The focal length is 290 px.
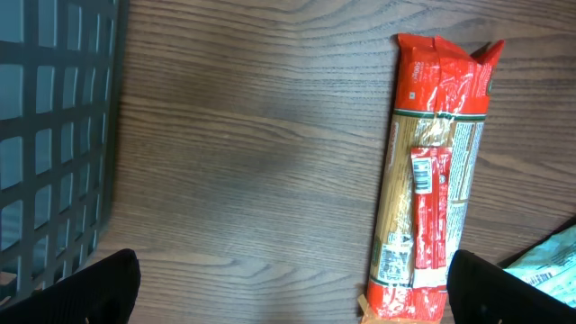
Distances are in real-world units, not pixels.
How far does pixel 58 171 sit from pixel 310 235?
0.761ft

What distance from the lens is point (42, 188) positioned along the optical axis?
0.614 feet

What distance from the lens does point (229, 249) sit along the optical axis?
0.326 meters

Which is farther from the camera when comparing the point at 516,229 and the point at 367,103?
the point at 516,229

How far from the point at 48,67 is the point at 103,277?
0.157 m

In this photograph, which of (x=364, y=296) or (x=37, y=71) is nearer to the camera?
(x=37, y=71)

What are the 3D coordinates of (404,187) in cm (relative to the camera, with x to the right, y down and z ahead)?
(10.8, 2.3, 27.4)

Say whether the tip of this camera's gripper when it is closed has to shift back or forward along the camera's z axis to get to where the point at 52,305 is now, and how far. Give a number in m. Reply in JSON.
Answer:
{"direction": "back", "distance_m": 0.033}

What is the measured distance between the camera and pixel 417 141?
26.0 centimetres

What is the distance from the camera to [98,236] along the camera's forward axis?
0.955 feet

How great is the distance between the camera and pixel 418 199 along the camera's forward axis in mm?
267

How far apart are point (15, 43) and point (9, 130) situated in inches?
1.74

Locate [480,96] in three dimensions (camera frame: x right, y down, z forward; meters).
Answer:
(0.163, -0.057, 0.248)

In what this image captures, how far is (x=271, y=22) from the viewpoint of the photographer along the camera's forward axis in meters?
0.262

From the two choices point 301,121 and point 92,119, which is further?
point 301,121

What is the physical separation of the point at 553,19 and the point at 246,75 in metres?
0.284

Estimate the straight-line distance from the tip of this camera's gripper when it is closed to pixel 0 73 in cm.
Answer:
16.8

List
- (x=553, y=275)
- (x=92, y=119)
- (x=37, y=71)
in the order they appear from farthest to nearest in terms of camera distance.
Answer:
1. (x=553, y=275)
2. (x=92, y=119)
3. (x=37, y=71)

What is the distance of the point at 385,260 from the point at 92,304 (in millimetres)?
281

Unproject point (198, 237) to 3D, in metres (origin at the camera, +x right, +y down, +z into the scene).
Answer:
(-0.101, 0.082, 0.321)

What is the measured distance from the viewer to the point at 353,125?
288 mm

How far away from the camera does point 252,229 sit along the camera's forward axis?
1.046ft

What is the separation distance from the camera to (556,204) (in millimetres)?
313

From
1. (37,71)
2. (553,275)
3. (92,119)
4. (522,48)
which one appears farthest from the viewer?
(553,275)

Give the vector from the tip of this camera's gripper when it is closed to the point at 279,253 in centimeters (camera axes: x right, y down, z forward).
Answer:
(-1.1, 6.8, 23.2)

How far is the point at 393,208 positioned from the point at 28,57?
29.2 cm

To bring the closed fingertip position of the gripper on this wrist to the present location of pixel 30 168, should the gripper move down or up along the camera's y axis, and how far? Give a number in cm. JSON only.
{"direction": "up", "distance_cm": 3.0}
